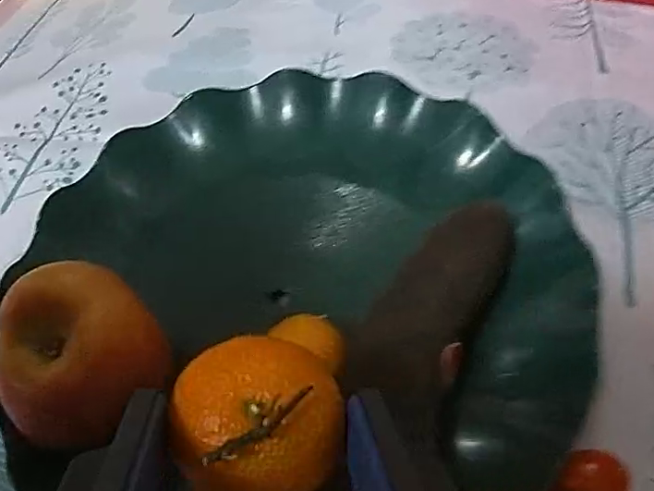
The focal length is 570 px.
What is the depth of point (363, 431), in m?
0.105
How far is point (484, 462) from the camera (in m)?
0.166
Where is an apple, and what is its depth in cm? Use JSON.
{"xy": [76, 345], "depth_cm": 17.2}
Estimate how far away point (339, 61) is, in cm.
31.7
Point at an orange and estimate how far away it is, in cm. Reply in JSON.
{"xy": [240, 382], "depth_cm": 11.6}
